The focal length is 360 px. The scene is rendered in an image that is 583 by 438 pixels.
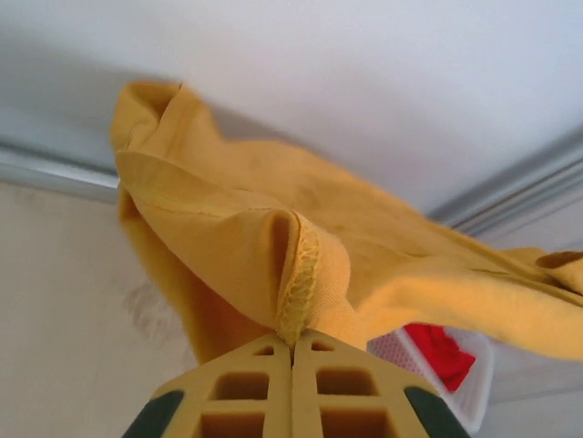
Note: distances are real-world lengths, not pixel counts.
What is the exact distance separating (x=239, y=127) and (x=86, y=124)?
222 mm

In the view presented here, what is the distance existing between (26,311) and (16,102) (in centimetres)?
27.8

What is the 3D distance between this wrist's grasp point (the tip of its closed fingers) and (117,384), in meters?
0.392

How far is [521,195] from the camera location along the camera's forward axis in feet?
2.481

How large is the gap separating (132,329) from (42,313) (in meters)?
0.098

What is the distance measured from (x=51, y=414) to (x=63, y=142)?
377mm

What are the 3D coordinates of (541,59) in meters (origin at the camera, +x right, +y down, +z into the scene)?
(0.392, -0.242, 0.542)

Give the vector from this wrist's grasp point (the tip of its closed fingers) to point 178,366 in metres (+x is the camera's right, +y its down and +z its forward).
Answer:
(-0.140, 0.155, 0.354)

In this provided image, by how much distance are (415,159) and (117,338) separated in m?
0.610

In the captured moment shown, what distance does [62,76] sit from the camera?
0.443m

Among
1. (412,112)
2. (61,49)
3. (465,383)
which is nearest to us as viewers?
(61,49)

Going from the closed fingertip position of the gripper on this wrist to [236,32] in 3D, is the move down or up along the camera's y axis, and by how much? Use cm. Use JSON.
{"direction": "up", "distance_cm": 25.9}

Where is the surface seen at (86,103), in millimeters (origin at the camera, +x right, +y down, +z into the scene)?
(-276, -155, 483)

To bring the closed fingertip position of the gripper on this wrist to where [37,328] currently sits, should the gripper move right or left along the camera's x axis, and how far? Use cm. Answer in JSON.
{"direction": "left", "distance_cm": 27.0}

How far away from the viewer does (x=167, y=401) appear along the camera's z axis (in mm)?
61

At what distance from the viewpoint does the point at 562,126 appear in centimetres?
69.7

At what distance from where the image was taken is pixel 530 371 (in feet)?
2.293

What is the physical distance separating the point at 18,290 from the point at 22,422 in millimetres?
131

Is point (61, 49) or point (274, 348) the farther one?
point (61, 49)

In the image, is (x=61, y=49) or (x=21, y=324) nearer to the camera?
(x=21, y=324)

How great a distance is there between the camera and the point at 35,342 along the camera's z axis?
370 millimetres

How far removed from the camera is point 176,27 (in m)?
0.414

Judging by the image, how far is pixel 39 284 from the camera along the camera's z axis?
1.310ft

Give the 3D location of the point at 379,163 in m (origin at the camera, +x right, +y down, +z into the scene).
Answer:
(0.183, -0.106, 0.711)

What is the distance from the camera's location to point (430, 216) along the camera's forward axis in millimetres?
930

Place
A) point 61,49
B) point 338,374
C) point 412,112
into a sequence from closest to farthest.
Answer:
1. point 338,374
2. point 61,49
3. point 412,112

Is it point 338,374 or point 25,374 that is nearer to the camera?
point 338,374
